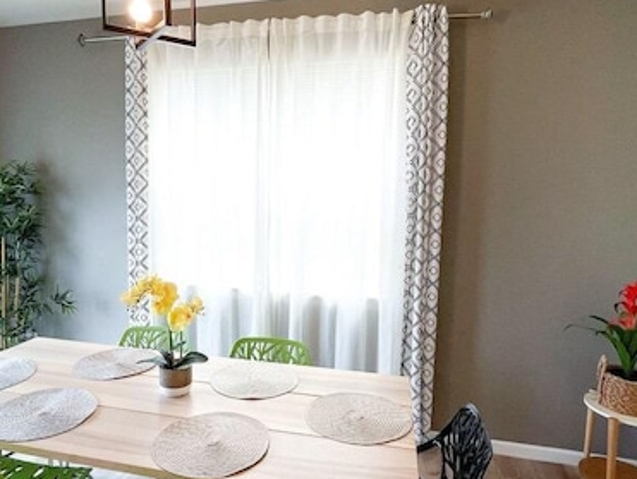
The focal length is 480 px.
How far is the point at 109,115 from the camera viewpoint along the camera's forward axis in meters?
3.14

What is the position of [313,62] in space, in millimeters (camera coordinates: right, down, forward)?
(-44, -1019, 2760)

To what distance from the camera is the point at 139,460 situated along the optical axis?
50.9 inches

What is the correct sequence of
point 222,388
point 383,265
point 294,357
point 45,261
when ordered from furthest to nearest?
point 45,261 → point 383,265 → point 294,357 → point 222,388

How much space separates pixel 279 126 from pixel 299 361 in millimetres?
1390

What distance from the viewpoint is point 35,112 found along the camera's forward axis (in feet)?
10.7

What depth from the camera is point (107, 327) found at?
328 centimetres

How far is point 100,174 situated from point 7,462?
2.21 metres

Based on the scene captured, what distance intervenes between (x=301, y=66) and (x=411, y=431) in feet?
6.80

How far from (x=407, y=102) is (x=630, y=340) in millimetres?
1598

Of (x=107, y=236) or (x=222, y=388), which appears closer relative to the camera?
(x=222, y=388)

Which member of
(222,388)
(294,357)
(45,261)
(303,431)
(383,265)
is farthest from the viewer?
(45,261)

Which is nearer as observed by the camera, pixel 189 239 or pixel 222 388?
pixel 222 388

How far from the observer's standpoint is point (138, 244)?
3.05 metres

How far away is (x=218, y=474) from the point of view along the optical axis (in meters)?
1.25

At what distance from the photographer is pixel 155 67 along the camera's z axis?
2.97 m

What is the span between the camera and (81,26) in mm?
3132

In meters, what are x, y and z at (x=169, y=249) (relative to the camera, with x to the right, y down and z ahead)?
(-0.99, 0.07, 3.04)

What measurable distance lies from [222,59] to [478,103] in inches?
59.4

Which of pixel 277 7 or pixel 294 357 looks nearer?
pixel 294 357

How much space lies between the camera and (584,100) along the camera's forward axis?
2.57 meters

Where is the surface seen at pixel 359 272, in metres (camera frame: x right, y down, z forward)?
(0.23, 0.19, 2.81)

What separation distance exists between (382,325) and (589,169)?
1.37 m
